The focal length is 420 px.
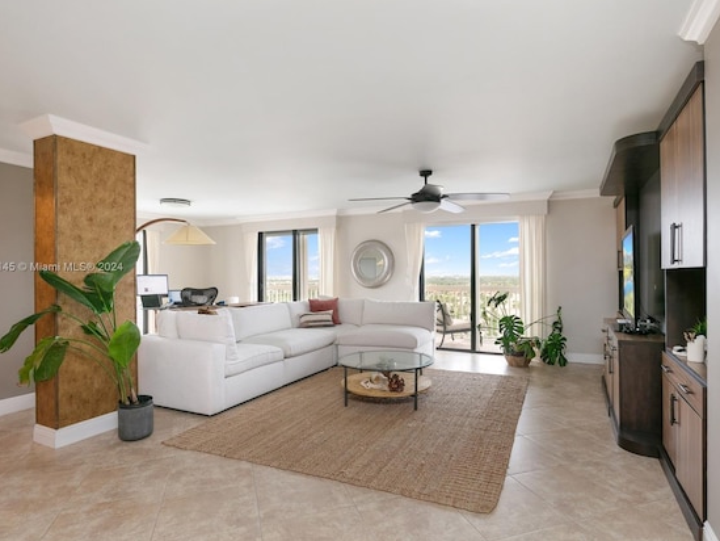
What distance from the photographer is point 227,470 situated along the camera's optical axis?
114 inches

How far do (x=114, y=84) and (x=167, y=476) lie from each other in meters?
2.53

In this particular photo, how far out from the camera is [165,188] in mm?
5861

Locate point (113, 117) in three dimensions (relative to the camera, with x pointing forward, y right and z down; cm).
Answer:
(325, -186, -116)

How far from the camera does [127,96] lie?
9.43ft

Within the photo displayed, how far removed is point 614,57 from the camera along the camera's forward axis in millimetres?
2266

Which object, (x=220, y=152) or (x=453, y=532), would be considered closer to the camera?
(x=453, y=532)

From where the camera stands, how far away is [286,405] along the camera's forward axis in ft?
13.9

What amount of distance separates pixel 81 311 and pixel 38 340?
14.2 inches

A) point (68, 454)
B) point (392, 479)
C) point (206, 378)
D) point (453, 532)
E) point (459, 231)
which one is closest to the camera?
point (453, 532)

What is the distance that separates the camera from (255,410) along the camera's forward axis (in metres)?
4.08

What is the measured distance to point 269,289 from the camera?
29.4ft

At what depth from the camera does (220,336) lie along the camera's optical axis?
4.18 metres

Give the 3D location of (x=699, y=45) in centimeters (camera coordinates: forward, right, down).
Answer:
(210, 175, -116)

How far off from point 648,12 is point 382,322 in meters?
5.08

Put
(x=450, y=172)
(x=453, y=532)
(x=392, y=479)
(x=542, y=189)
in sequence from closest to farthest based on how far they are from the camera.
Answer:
(x=453, y=532)
(x=392, y=479)
(x=450, y=172)
(x=542, y=189)

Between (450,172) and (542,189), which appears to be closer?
(450,172)

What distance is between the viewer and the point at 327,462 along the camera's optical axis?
9.67 ft

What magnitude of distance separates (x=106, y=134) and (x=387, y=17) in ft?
9.11

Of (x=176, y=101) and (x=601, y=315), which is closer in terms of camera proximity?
(x=176, y=101)

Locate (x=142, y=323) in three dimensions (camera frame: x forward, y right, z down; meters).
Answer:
(8.45, -4.27, 1.04)

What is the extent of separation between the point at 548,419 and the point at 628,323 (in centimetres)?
109

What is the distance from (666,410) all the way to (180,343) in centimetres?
407
